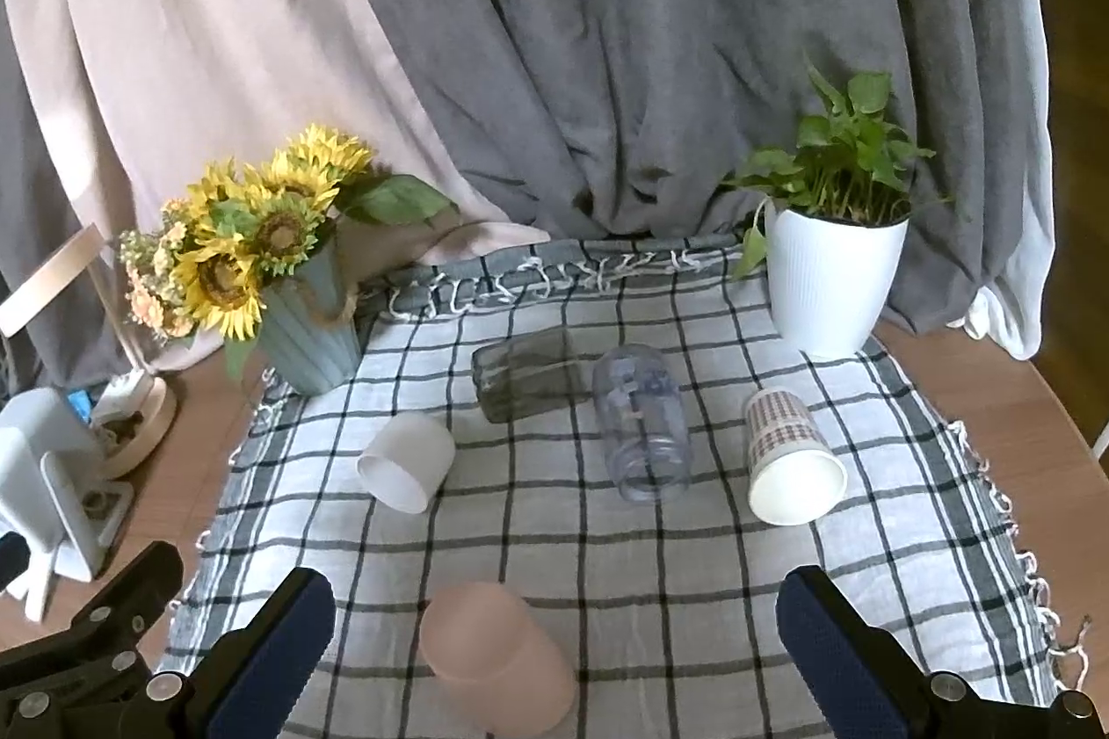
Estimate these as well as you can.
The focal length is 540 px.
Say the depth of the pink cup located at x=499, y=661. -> about 23.7 cm
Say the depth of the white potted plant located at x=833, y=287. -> about 42.9 cm
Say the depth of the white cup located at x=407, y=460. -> about 40.5 cm
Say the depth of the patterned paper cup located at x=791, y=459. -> about 34.0 cm
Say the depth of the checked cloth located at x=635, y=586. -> about 36.4 cm
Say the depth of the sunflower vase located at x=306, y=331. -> about 51.4 cm
